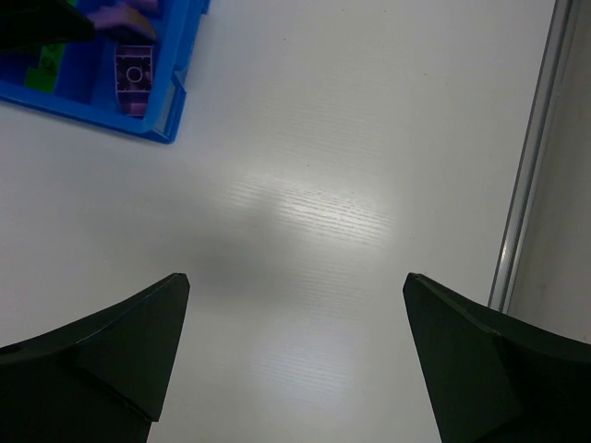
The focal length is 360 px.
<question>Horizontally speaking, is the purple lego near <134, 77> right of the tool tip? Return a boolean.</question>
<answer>false</answer>
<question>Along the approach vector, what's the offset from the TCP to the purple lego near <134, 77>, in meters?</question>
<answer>Roughly 0.225 meters ahead of the tips.</answer>
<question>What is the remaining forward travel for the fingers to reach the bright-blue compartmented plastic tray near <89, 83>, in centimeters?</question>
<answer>That'd be 24.6 centimeters.</answer>
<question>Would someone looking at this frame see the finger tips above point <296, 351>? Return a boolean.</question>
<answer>True.</answer>
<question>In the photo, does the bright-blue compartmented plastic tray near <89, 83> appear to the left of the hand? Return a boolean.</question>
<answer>true</answer>
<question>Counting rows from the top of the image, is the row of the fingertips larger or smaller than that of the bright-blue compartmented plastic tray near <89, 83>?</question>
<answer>The row number is larger for the fingertips.</answer>
